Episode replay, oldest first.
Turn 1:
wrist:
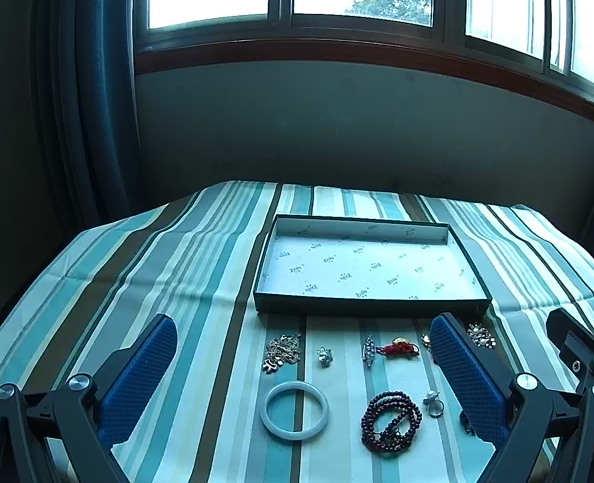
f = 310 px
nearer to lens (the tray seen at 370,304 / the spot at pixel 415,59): tray seen at 370,304
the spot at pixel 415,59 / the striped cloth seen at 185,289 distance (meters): 0.876
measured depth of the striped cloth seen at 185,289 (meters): 0.427
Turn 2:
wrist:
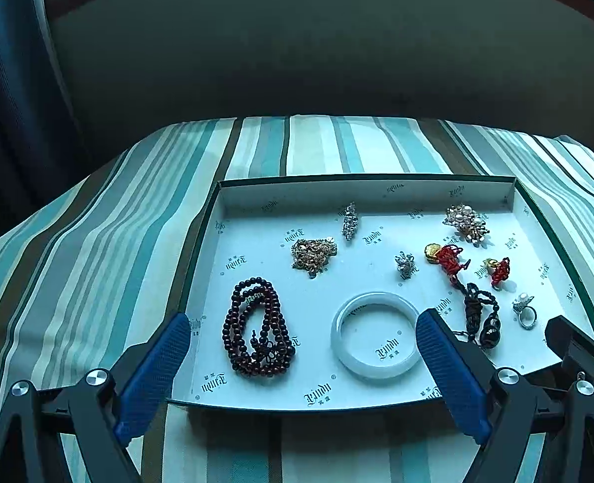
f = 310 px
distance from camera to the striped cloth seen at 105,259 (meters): 0.278
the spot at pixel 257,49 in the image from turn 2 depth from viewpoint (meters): 0.593
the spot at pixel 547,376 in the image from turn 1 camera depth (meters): 0.273
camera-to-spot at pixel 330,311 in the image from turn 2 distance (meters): 0.230
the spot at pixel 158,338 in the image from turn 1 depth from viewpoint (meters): 0.100
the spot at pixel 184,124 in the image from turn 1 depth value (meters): 0.937
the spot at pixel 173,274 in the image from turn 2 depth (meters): 0.264
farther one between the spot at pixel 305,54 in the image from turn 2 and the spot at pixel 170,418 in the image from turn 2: spot at pixel 305,54 in the image from turn 2
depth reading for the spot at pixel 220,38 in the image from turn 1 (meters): 0.813
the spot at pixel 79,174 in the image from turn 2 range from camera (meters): 0.686
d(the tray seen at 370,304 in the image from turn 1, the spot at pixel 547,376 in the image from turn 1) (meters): 0.276
